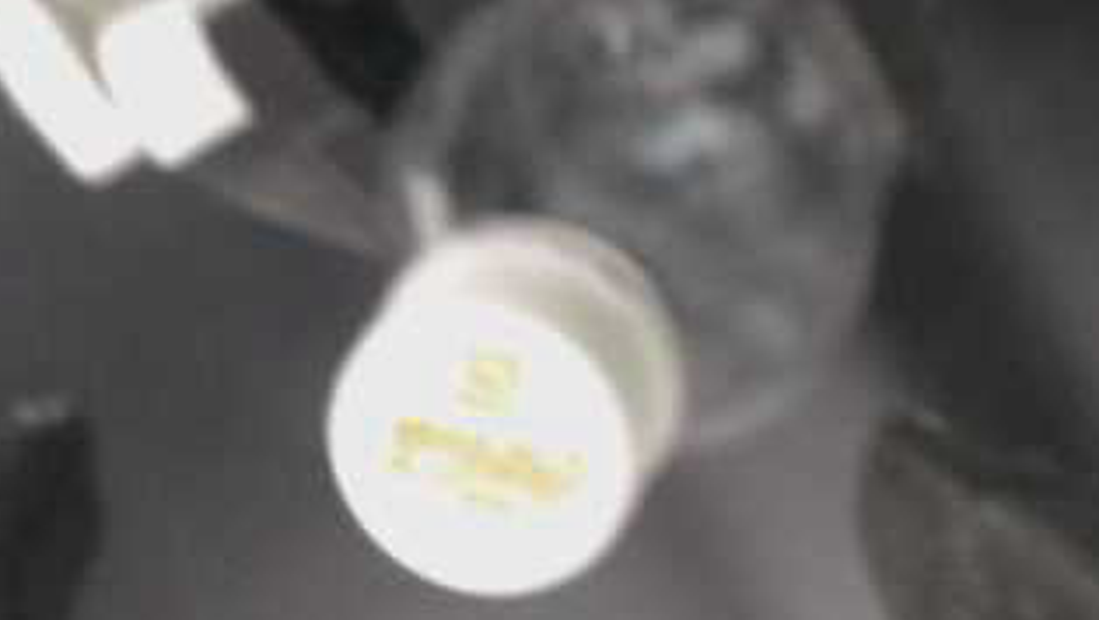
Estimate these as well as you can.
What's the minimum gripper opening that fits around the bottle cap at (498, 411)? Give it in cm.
3.1 cm
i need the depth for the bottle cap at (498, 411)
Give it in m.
0.215 m
